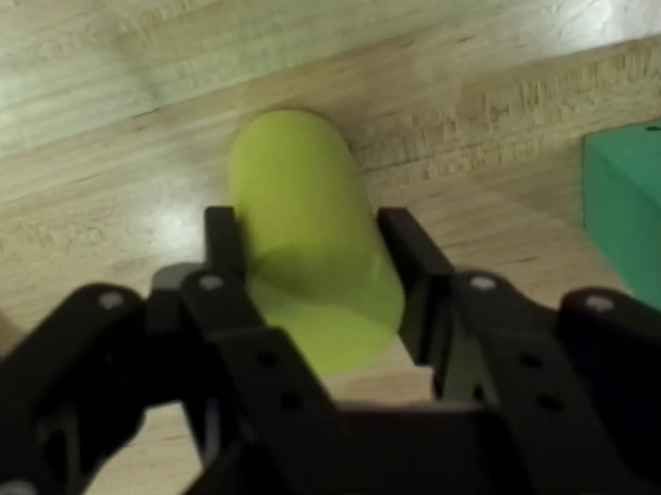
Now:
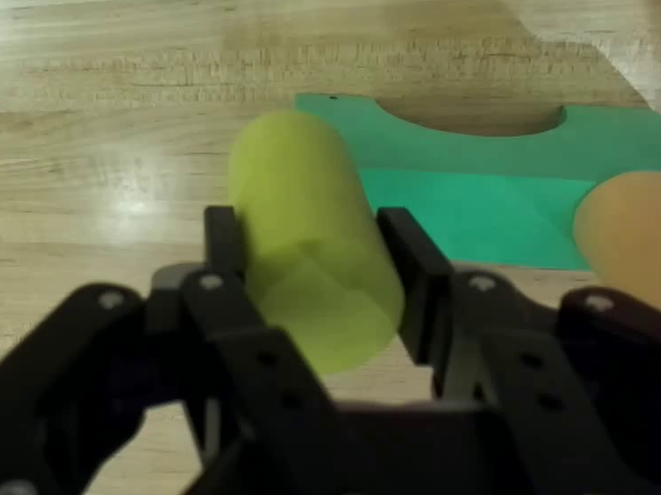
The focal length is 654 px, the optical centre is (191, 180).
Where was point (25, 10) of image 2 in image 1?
[151, 115]
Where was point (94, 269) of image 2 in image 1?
hidden
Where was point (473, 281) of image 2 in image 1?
on the gripper
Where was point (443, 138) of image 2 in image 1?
out of view
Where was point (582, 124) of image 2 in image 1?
out of view
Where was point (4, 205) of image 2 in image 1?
hidden
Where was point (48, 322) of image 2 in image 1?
on the gripper
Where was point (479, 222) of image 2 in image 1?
out of view
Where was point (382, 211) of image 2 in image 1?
on the gripper
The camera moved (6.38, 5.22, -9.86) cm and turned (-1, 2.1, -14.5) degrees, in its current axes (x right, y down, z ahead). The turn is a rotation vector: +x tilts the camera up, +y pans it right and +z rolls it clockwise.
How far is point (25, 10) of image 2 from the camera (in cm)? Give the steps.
In image 1: (151, 115)
Lens distortion: small
Without the rotation = (151, 115) rotated by (1, -2.1, 14.5) degrees = (146, 92)
Shift in x = 146 - 25 = 121 px
Pixels from centre = 146 - 191 = -45 px
Depth = (focal length * move right - pixels from centre * move ahead) / shift = (654 * 6.38 - (-45) * (-9.86)) / 121 = (4172.52 - 443.7) / 121 = 3728.82 / 121 = 30.8 cm
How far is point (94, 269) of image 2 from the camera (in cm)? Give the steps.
In image 1: hidden, so can't triangulate
Estimated depth: about 37.1 cm
